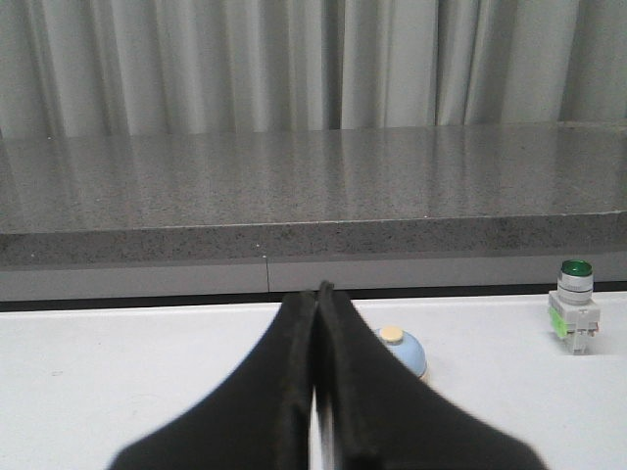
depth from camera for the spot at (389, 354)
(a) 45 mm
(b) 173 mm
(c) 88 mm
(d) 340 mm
(c) 88 mm
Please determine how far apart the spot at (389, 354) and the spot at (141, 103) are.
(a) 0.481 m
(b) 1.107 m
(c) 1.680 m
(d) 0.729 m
(b) 1.107 m
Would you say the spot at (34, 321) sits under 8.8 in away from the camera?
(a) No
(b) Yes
(a) No
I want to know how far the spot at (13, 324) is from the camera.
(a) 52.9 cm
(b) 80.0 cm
(a) 52.9 cm
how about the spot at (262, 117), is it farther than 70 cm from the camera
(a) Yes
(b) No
(a) Yes
